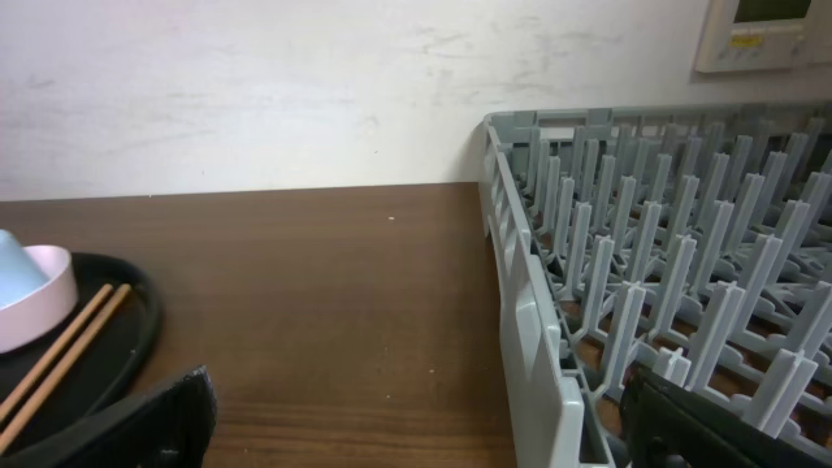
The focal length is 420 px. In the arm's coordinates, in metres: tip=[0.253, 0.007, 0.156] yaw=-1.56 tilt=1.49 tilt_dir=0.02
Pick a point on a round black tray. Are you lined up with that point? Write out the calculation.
Round black tray: pixel (96, 381)
Spot straight below the gripper: below the image
Error right in the image ≈ -0.255 m
Error up in the image ≈ 0.155 m
Image right, in the arm's axes = (cos(yaw), sin(yaw)) = (cos(-1.56), sin(-1.56)) = (0.011, -1.000)
Image up, in the arm's axes = (-sin(yaw), cos(yaw)) = (1.000, 0.011)
Move = error right × image right + error up × image up = -0.255 × (0.011, -1.000) + 0.155 × (1.000, 0.011) = (0.152, 0.257) m
Goal = tip + move = (0.253, 0.007) + (0.152, 0.257) = (0.405, 0.264) m
Distance to move = √(0.152² + 0.257²) = 0.299 m
Lined up (within 0.02 m)? 0.299 ≥ 0.02, so no
